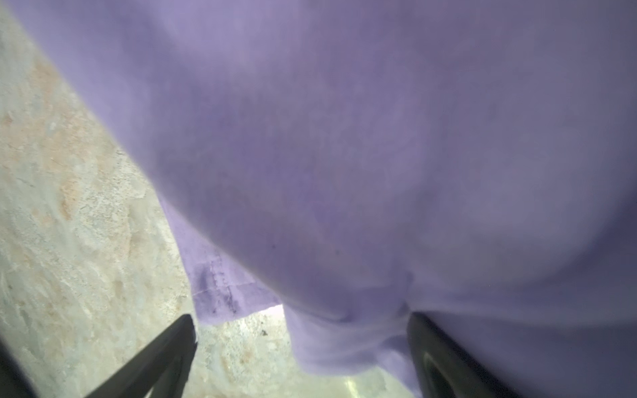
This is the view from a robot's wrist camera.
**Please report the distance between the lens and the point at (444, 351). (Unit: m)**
0.072 m

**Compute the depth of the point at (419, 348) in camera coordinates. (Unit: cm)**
8.4 cm

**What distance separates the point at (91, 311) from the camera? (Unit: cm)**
16.1 cm

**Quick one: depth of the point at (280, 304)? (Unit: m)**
0.116 m

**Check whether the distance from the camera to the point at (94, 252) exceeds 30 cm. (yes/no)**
no

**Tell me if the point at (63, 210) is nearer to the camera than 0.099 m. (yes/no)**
no

